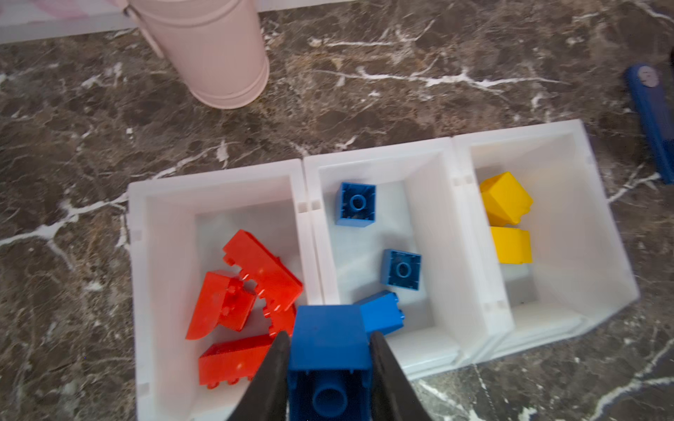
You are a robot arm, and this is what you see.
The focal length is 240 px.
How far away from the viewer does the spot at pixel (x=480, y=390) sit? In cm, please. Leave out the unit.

23.7

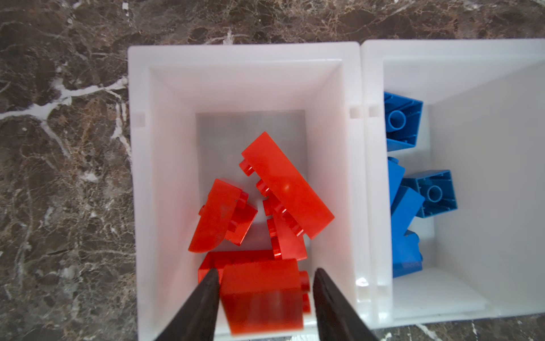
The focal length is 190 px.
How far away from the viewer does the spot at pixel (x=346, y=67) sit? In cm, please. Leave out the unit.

10.1

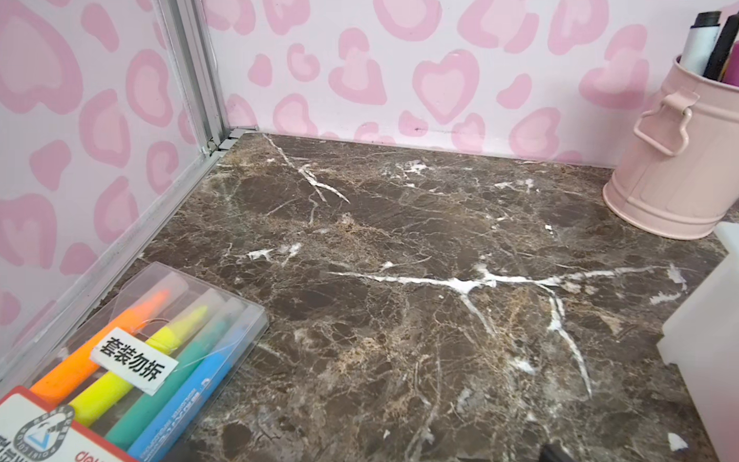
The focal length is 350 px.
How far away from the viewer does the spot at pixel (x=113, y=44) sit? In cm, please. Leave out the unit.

34.4

